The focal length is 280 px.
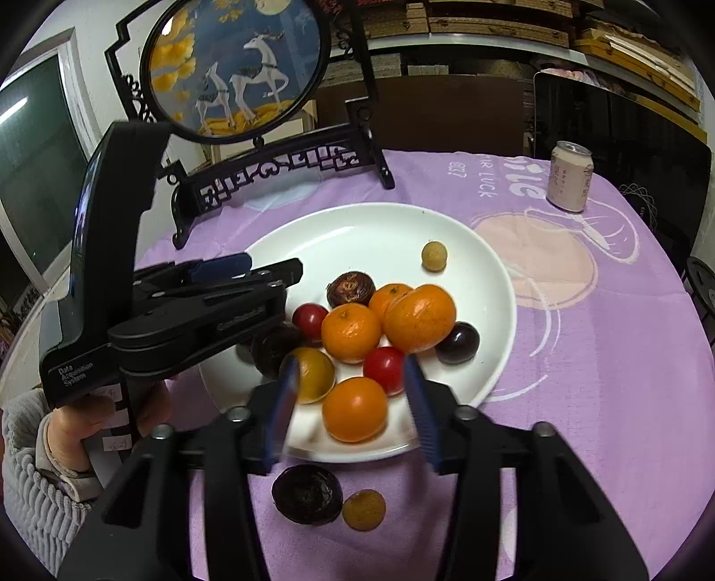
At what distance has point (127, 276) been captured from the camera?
0.08 metres

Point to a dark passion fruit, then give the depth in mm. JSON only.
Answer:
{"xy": [307, 494], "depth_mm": 123}

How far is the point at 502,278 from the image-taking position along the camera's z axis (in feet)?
0.62

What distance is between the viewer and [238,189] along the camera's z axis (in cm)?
44.3

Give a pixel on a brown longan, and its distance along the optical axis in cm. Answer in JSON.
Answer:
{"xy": [363, 510], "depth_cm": 11.2}

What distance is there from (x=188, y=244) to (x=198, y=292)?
0.38 meters

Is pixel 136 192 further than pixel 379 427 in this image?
No

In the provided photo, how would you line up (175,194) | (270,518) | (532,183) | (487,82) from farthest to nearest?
1. (487,82)
2. (175,194)
3. (532,183)
4. (270,518)

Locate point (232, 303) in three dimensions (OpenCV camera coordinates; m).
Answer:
(-0.050, 0.004, 0.105)

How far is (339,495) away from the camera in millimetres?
125

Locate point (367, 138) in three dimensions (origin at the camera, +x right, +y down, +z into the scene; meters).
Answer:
(0.021, -0.240, 0.380)

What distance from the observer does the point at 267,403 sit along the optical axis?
85 mm

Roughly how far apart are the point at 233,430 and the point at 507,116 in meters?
1.11

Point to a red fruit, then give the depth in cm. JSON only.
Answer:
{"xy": [384, 369], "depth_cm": 15.7}

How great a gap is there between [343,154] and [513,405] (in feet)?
1.41

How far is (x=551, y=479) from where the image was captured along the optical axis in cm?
4.4

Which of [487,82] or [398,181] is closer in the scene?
[398,181]

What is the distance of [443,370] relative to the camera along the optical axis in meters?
0.18

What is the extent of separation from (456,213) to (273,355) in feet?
0.88

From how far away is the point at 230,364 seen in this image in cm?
19.8
